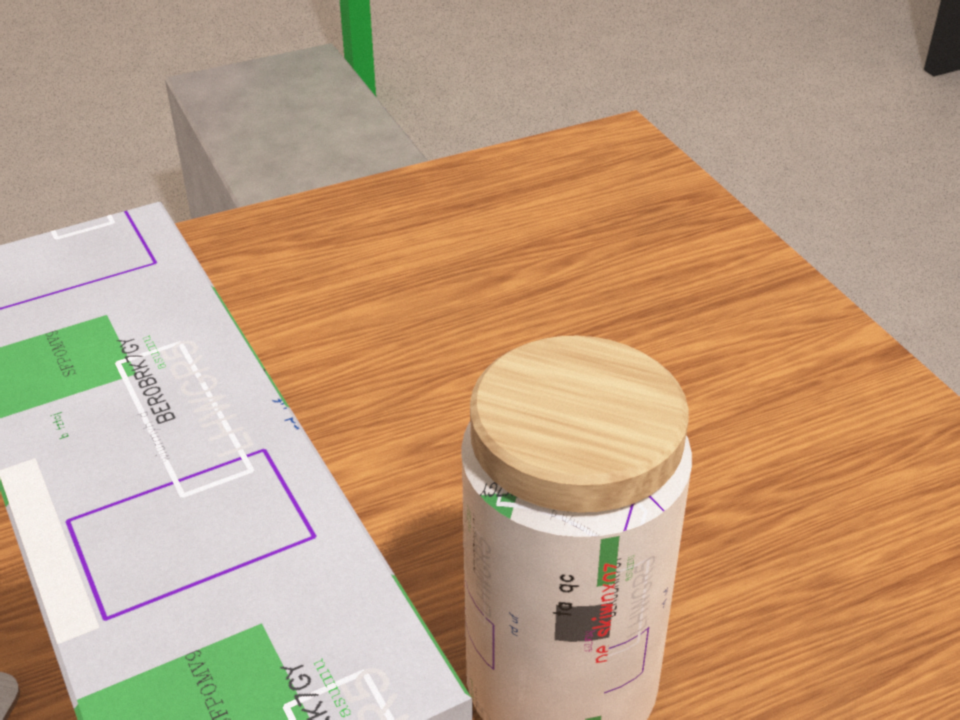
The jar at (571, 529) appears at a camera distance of 34.7 cm.
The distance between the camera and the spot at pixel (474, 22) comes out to 293.2 cm.
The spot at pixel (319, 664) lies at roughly 19.4 cm from the camera.
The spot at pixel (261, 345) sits 59.8 cm from the camera.
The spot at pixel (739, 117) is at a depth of 258.4 cm.
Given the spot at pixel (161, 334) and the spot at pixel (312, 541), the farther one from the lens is the spot at pixel (161, 334).
